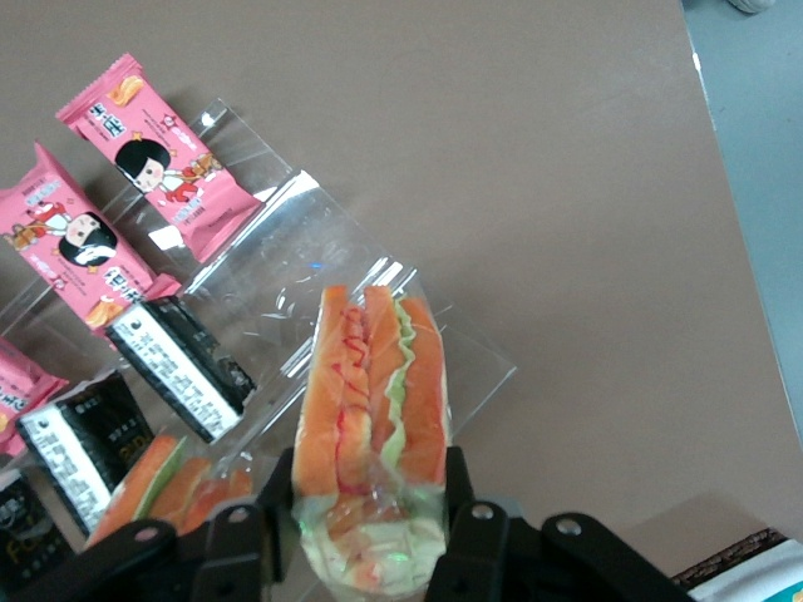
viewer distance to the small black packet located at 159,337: 22 centimetres.
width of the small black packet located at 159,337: 4 centimetres.
